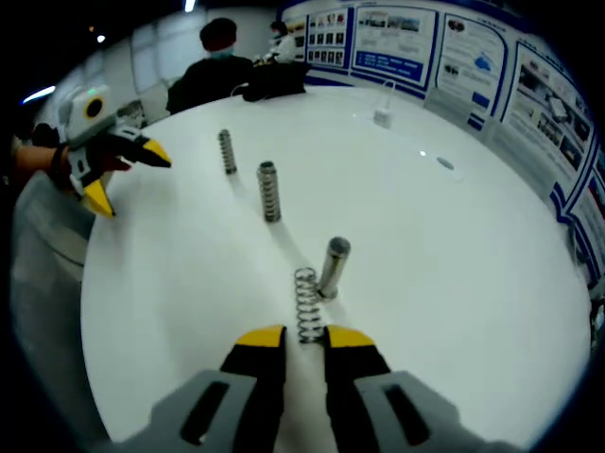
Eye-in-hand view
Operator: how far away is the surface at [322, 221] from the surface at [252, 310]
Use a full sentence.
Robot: The actual distance between the surface at [252, 310] and the surface at [322, 221] is close to 0.100 metres.
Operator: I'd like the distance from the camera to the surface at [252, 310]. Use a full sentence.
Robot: In this image, the depth of the surface at [252, 310] is roughly 0.128 metres.
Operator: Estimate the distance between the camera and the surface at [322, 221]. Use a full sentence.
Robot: Looking through the camera, the surface at [322, 221] is about 0.183 metres away.
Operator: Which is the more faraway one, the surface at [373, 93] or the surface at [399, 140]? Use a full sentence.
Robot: Between the surface at [373, 93] and the surface at [399, 140], the more distant from the lens is the surface at [373, 93].
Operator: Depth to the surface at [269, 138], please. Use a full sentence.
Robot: Measured from the camera, the surface at [269, 138] is 0.299 metres away.
